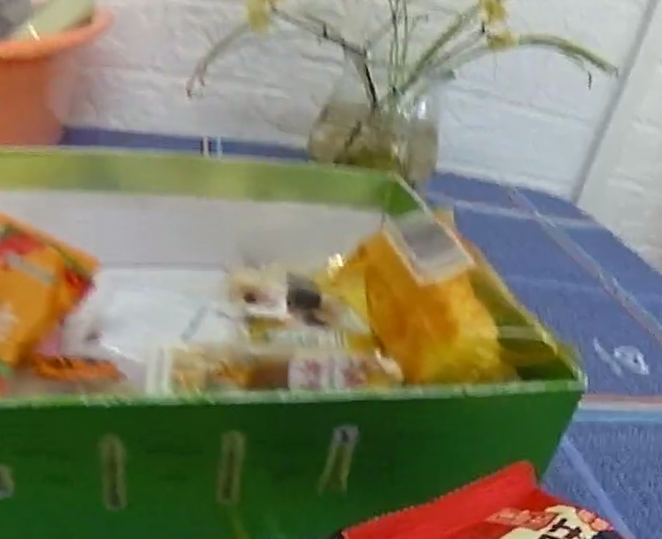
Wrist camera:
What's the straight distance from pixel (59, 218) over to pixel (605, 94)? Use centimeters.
Approximately 59 cm.
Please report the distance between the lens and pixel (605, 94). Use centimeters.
That's 69 cm.
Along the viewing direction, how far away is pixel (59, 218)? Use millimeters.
Maybe 351 mm.
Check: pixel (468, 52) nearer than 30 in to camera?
Yes
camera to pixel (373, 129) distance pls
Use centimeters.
Looks like 54 cm.
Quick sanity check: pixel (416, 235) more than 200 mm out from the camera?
Yes
